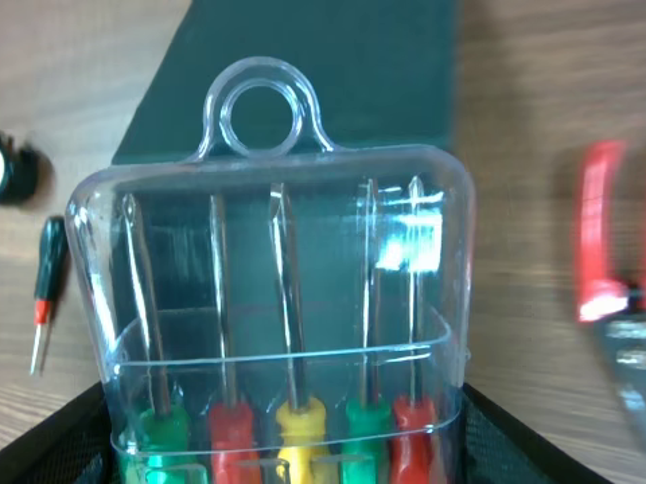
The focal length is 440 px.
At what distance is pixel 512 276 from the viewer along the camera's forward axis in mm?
269

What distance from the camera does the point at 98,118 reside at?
375 millimetres

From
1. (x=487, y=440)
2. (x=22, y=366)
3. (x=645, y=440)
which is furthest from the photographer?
(x=22, y=366)

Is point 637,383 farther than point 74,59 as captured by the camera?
No

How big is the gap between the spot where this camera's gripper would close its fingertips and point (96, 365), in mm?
330

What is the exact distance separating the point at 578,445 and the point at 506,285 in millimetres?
95

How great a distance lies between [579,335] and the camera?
0.842 feet

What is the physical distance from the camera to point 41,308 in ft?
1.20

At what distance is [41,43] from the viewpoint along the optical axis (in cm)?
40.4

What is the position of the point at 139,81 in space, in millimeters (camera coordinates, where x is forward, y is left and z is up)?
(364, 159, 139)

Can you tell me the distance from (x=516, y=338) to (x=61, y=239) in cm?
36.0

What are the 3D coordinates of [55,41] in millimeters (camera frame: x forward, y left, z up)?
(398, 258, 194)

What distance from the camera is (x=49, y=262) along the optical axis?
14.19 inches

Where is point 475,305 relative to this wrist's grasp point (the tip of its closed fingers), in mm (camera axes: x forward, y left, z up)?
(179, -100, -4)

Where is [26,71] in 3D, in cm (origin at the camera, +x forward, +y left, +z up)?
(40.8, 29.6, 17.0)

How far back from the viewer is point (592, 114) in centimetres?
26.2

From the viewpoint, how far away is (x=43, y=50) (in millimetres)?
402

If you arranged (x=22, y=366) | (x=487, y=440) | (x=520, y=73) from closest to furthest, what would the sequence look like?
(x=487, y=440)
(x=520, y=73)
(x=22, y=366)

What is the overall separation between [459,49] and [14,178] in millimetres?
377

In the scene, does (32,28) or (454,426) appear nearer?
(454,426)

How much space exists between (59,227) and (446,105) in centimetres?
32.5

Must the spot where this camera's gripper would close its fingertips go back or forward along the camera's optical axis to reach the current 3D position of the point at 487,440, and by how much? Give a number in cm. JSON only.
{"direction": "back", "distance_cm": 1.9}

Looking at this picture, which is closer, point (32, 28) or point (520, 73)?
point (520, 73)

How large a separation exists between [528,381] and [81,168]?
38.5cm

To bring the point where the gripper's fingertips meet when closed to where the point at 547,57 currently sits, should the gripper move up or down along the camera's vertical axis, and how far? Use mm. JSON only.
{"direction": "up", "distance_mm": 146}

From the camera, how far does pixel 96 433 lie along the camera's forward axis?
7.3cm

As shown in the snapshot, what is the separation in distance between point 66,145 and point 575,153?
1.324 ft
